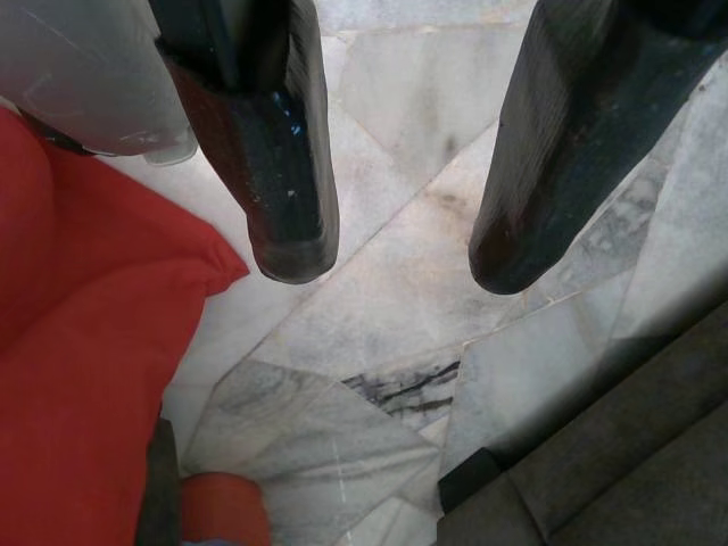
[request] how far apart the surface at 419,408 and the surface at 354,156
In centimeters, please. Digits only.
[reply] 46
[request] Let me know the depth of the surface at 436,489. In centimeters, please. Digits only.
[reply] 91
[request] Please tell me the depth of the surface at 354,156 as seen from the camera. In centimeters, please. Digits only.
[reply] 58
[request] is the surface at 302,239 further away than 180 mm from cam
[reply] no
